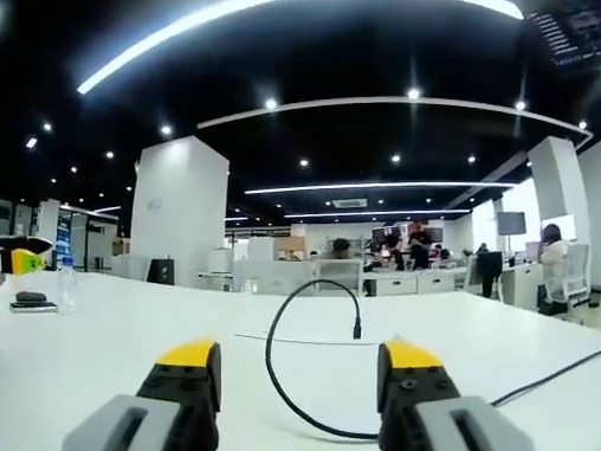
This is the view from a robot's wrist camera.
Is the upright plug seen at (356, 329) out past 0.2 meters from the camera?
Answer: Yes
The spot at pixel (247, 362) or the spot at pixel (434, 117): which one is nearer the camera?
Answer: spot at pixel (247, 362)
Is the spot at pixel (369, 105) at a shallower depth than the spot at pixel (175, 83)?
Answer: No
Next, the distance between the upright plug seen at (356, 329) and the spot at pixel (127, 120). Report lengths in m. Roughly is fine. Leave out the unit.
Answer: 3.9
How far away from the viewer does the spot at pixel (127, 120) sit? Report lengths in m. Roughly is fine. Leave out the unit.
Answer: 2.8
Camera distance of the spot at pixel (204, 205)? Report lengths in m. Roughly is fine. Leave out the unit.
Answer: 3.2
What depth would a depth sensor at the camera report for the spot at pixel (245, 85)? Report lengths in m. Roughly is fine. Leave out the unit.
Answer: 2.6
